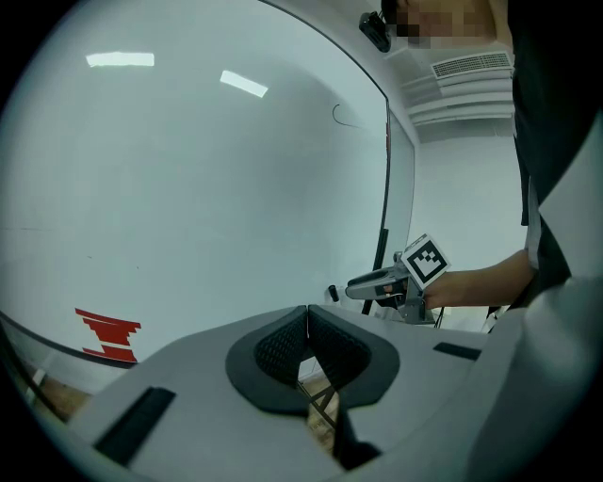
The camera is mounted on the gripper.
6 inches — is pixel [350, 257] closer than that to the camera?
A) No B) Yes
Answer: A) No
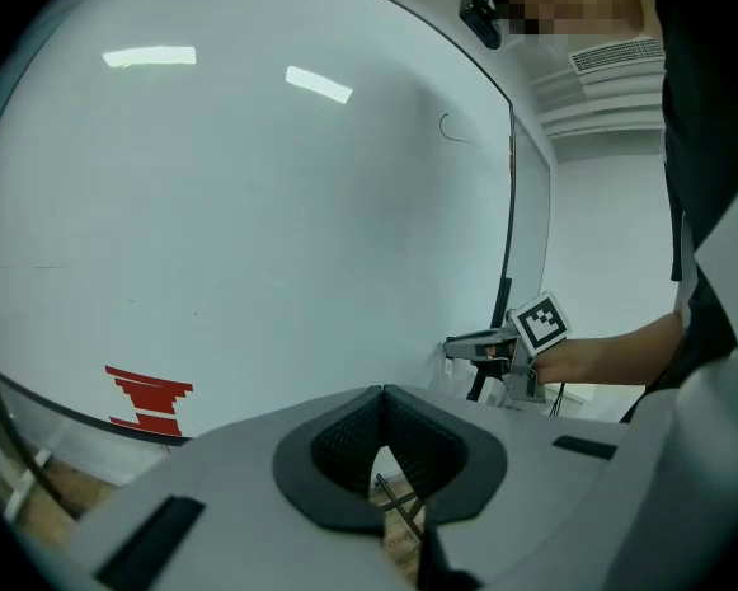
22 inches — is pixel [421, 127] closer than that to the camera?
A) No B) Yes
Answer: B) Yes
